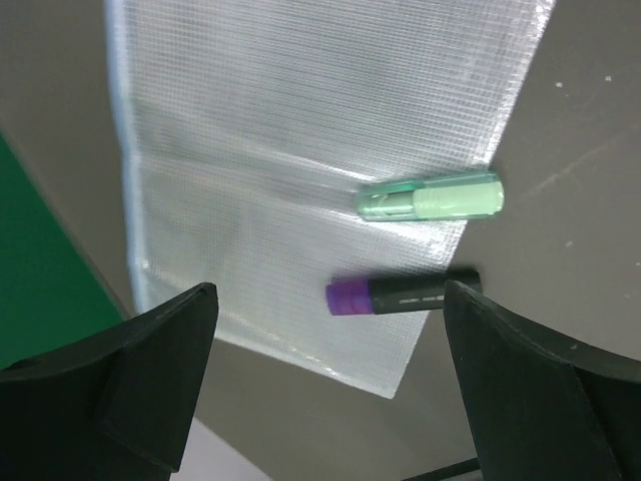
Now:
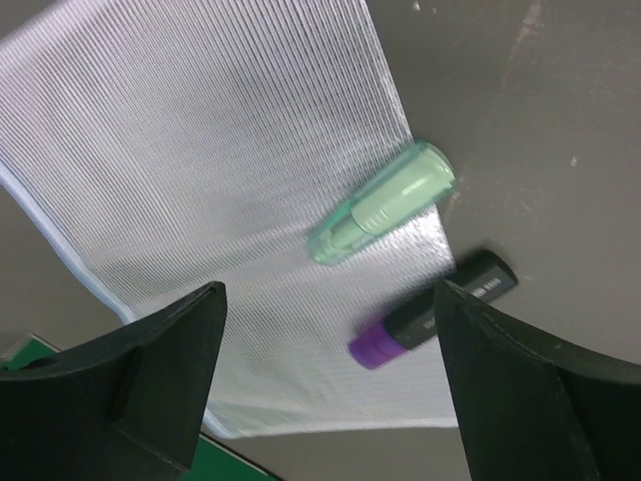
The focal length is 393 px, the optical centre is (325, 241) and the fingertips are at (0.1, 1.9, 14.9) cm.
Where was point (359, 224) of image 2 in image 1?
[414, 203]
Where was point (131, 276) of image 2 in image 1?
[166, 126]
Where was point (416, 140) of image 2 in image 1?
[490, 169]
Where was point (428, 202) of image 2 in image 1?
[467, 216]
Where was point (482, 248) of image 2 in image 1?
[472, 267]
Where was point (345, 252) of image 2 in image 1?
[384, 216]
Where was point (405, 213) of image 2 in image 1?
[448, 215]
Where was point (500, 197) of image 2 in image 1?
[510, 240]
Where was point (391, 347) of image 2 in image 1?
[362, 305]
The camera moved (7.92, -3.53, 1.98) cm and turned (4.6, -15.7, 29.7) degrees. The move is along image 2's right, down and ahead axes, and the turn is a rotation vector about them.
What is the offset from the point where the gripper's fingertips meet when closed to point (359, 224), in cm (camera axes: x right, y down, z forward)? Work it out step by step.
Same point in image 1: (414, 203)
Lens distortion: small
Without the rotation = (414, 203) rotated by (-4.6, 15.7, -29.7) degrees = (505, 160)
Disparity in x = 505 − 359 = 146 px
Pixels from centre = 505 − 325 = 180 px
Depth = (focal length × move right − pixels from centre × move ahead) / disparity = (393 × 7.92 − 180 × 1.98) / 146 = (3112.56 − 356.4) / 146 = 2756.16 / 146 = 18.9 cm
Right of the camera = (x − centre x) × depth / focal length = (359 − 325) × 18.9 / 393 = 1.6 cm
Down from the camera = (y − centre y) × depth / focal length = (224 − 241) × 18.9 / 393 = -0.8 cm
From the fingertips = (right, down, depth) − fingertips = (1.6, -0.8, 18.9) − (0.1, 1.9, 14.9) = (1.5, -2.7, 4.0) cm
Between the fingers? no
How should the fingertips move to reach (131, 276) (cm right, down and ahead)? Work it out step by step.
Same point in image 1: (166, 126)
Lens distortion: small
Without the rotation = (166, 126) rotated by (-4.6, 15.7, -29.7) degrees = (254, 225)
Disparity in x = 254 − 131 = 123 px
Pixels from centre = 254 − 325 = -71 px
Depth = (focal length × move right − pixels from centre × move ahead) / disparity = (393 × 7.92 − (-71) × 1.98) / 123 = (3112.56 − (-140.58)) / 123 = 3253.14 / 123 = 26.4 cm
Right of the camera ≈ -13.2 cm
Down from the camera ≈ 2.4 cm
From the fingertips = (right, down, depth) − fingertips = (-13.2, 2.4, 26.4) − (0.1, 1.9, 14.9) = (-13.3, 0.5, 11.5) cm
Between the fingers? no
